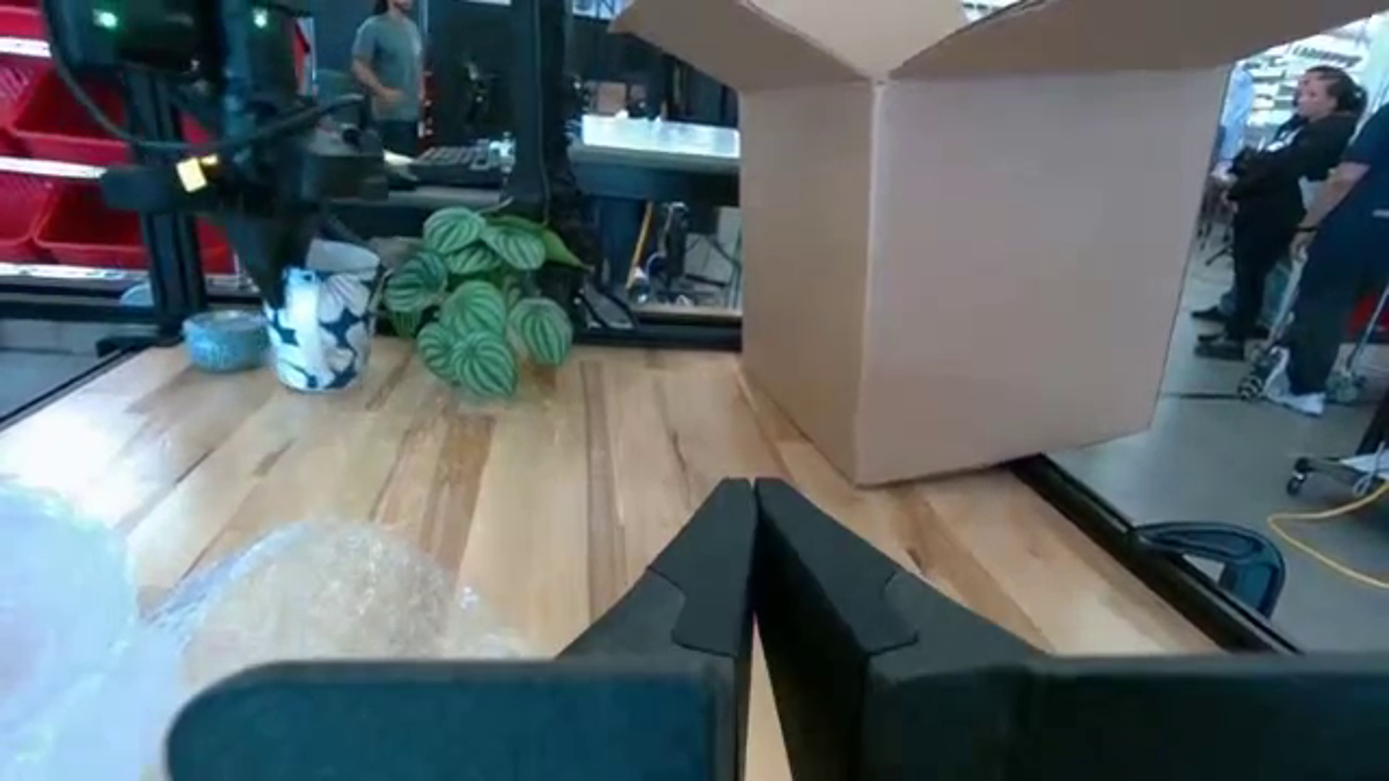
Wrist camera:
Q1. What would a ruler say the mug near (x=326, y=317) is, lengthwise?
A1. 11.7 centimetres.

